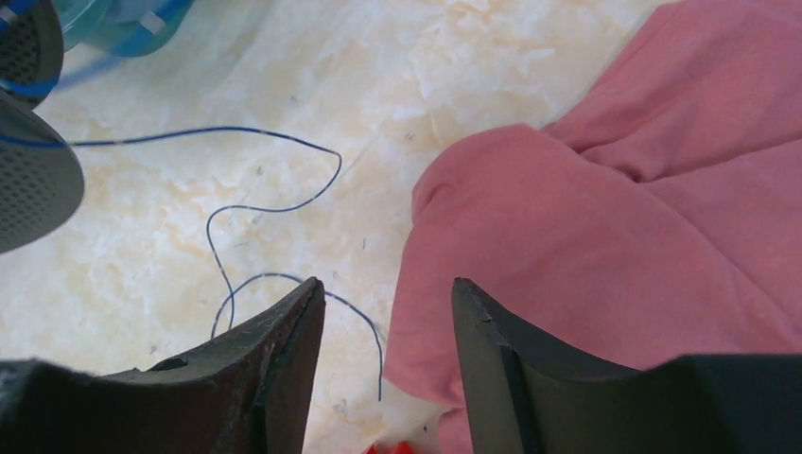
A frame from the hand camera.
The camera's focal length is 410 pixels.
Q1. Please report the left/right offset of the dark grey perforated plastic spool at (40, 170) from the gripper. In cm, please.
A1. left: 11.4 centimeters

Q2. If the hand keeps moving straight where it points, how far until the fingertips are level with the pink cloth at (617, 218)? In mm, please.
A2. 53 millimeters

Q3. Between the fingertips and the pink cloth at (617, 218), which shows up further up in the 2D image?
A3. the pink cloth at (617, 218)

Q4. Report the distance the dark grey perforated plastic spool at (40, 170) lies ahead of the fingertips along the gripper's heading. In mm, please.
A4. 20 millimeters

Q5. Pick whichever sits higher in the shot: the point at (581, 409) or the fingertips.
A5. the fingertips

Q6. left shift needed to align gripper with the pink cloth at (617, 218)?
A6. no

